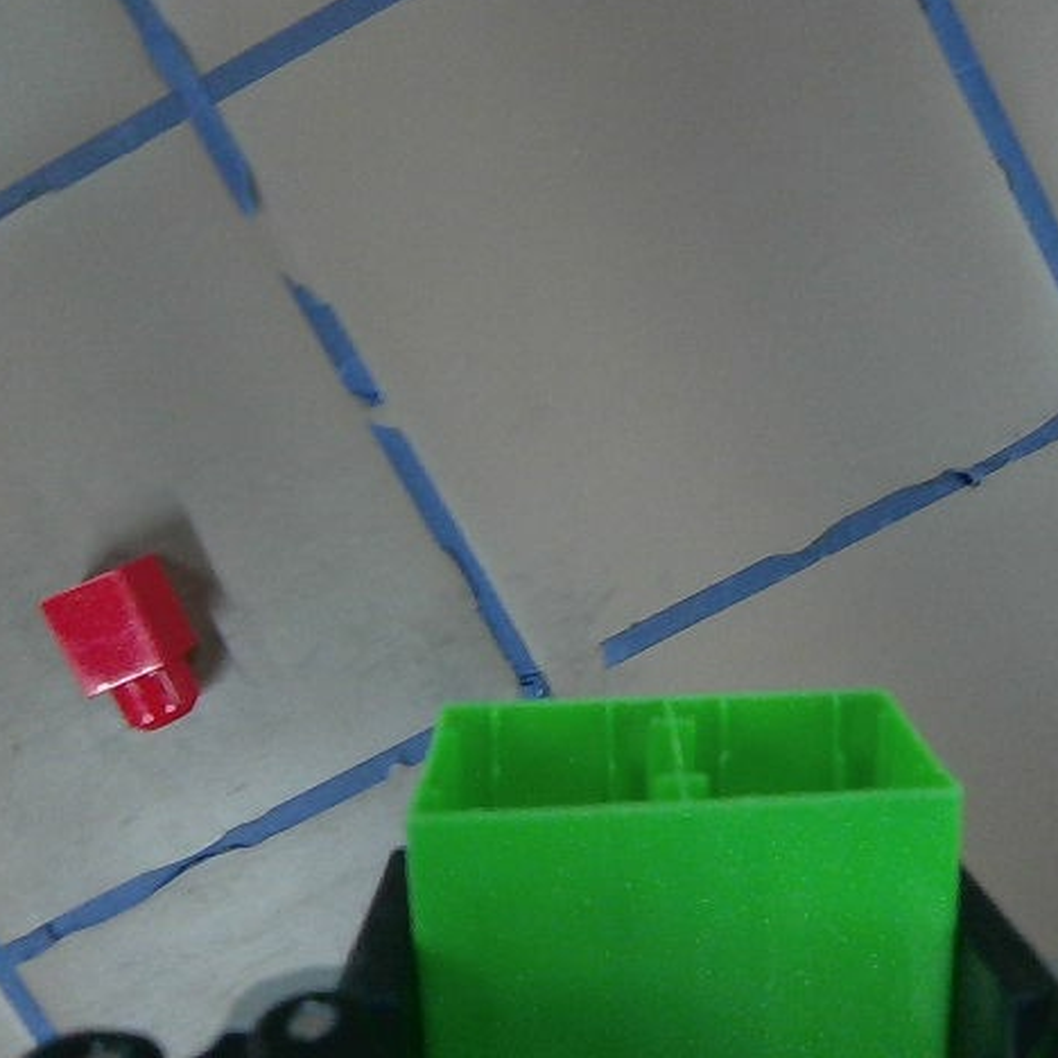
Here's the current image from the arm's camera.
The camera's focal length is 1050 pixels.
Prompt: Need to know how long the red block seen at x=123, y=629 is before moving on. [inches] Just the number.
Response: 2.2

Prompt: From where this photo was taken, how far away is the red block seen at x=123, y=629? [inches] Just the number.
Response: 13.9

